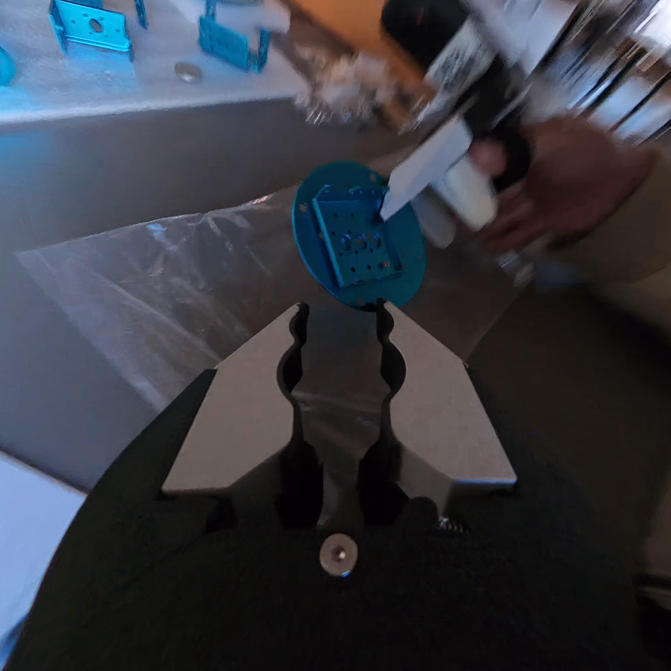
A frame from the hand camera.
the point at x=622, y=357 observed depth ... 269mm
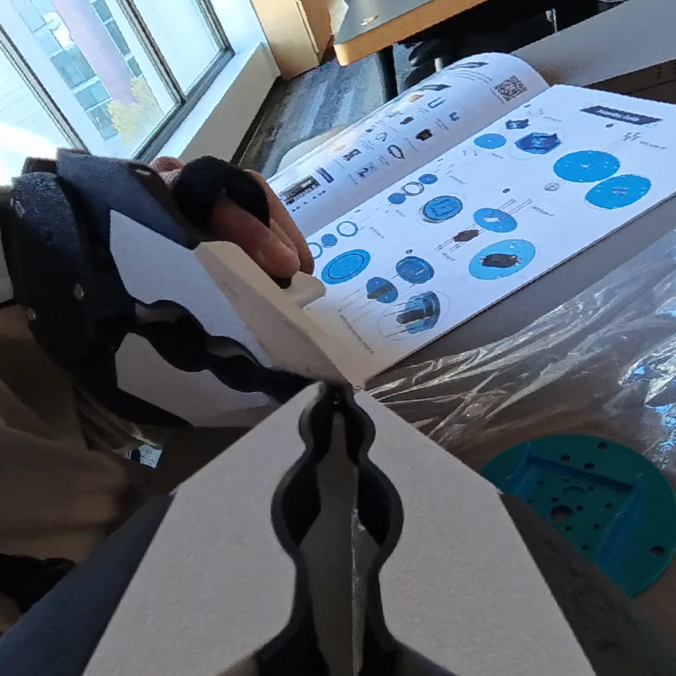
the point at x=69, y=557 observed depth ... 278mm
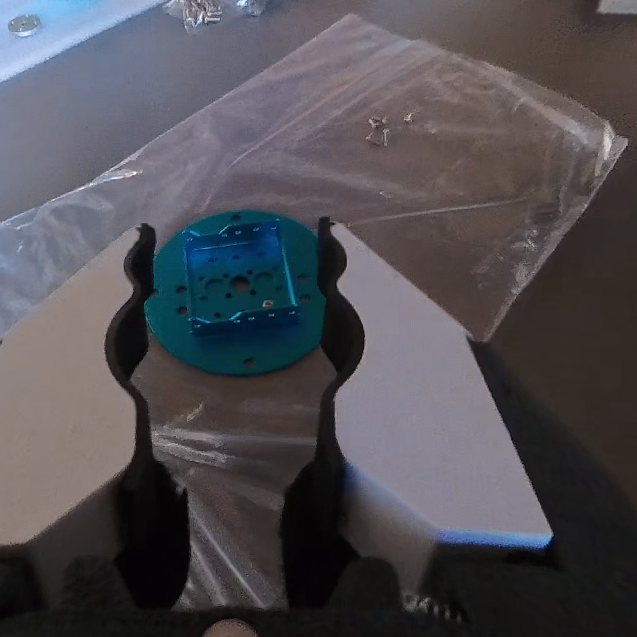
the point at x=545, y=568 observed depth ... 68mm
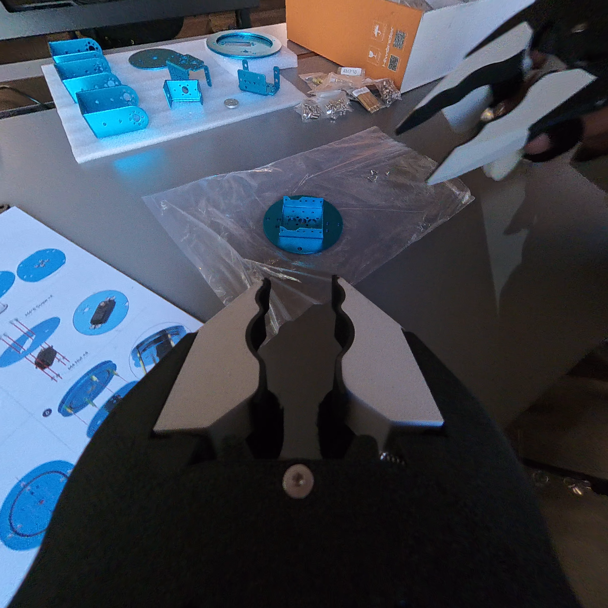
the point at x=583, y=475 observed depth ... 146mm
